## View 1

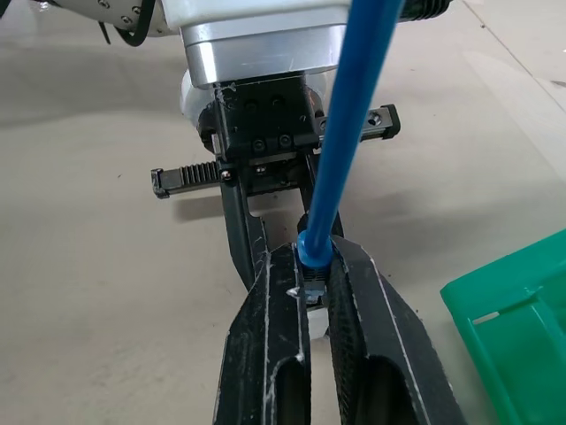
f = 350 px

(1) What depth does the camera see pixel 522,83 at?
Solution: Estimated at 236 mm.
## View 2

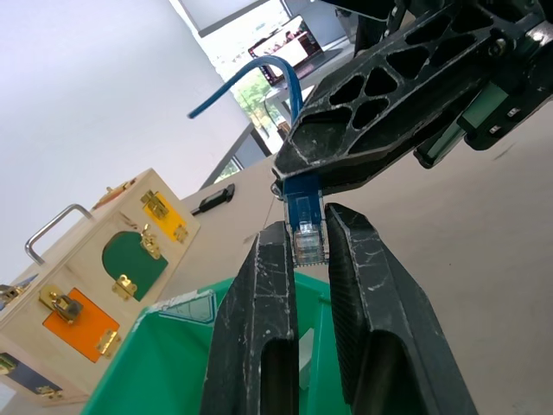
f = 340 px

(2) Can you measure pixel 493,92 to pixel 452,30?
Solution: Just about 21 mm.
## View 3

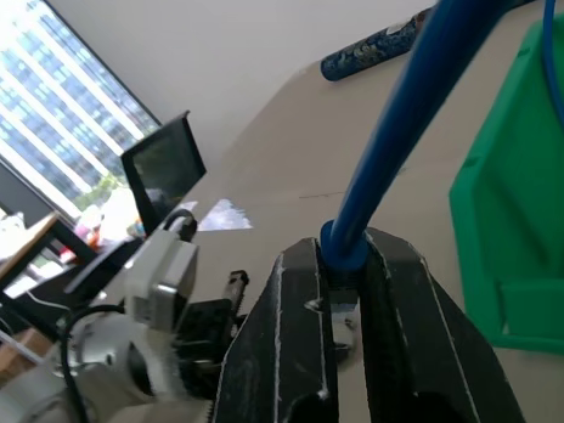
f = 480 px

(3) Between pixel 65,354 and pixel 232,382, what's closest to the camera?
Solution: Pixel 232,382, it seems.
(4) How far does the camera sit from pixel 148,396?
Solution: It's about 302 mm away.
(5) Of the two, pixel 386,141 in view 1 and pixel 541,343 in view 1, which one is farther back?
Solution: My answer is pixel 386,141 in view 1.
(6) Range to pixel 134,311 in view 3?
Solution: The camera is 274 mm from pixel 134,311 in view 3.
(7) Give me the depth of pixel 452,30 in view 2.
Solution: That's 90 mm.
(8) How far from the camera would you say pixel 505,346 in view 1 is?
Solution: Looks like 112 mm.
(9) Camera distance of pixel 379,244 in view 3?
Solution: Somewhere near 84 mm.
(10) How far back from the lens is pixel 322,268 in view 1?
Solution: I'd say 85 mm.
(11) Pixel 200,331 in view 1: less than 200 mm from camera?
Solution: yes
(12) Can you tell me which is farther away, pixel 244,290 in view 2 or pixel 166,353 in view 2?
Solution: Pixel 166,353 in view 2 is more distant.
